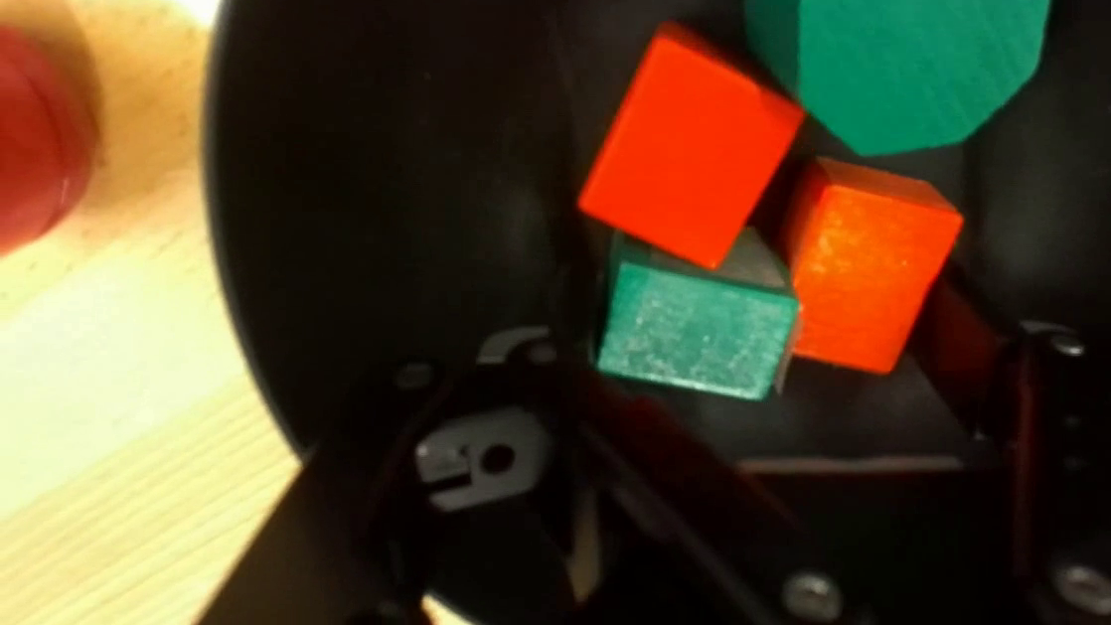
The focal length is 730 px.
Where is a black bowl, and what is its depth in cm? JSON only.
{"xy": [379, 89], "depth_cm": 11.9}
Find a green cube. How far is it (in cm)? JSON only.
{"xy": [697, 333], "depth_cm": 12.8}
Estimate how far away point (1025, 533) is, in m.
0.073
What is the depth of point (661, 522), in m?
0.081
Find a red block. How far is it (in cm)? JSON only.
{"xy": [872, 278], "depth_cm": 13.8}
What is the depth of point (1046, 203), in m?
0.146
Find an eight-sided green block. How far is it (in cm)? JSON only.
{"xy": [920, 30], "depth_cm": 10.1}
